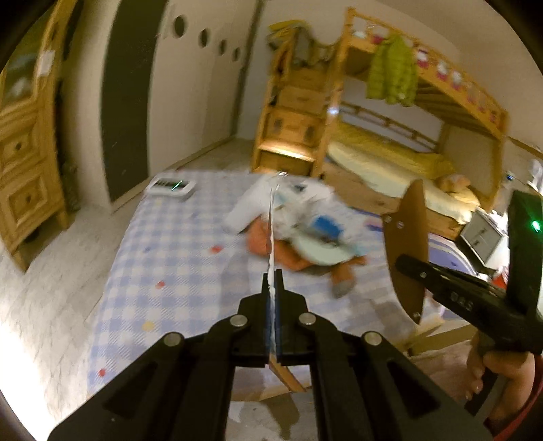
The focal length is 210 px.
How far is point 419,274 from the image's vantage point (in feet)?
0.462

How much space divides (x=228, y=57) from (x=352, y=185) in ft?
5.691

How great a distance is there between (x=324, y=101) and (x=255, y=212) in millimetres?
1937

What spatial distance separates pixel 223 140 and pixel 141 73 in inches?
62.49

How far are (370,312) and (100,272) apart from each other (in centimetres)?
90.6

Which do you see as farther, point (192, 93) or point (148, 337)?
point (192, 93)

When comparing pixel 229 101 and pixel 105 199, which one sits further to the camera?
pixel 229 101

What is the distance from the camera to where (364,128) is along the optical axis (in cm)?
232.6

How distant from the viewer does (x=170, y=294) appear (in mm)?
203

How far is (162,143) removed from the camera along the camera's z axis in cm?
119.4

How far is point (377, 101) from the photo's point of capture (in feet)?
6.851

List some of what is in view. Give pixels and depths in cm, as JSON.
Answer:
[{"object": "green jacket", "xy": [392, 75], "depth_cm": 92.9}, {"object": "wooden bunk bed", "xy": [400, 142], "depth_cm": 230.3}, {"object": "small white gadget", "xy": [171, 187], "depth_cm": 36.3}]

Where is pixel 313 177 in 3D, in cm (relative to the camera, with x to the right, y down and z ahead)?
(30.1, -36.8, 142.3)

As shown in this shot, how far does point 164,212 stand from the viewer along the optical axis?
1.054ft

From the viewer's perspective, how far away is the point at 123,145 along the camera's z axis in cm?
84.5

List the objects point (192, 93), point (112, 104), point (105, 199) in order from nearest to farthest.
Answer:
point (112, 104)
point (105, 199)
point (192, 93)

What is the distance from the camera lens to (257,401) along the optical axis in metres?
0.140

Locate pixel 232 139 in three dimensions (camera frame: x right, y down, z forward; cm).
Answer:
(-49.8, -117.9, 253.4)
